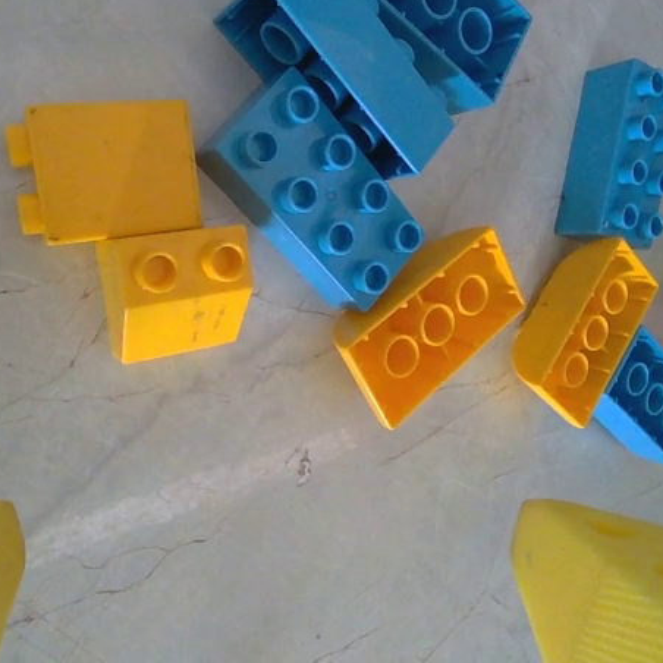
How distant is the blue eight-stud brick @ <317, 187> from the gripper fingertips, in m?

0.094 meters.

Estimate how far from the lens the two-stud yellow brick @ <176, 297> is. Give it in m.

0.132 meters.

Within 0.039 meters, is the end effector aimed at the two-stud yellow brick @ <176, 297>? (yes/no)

Yes.

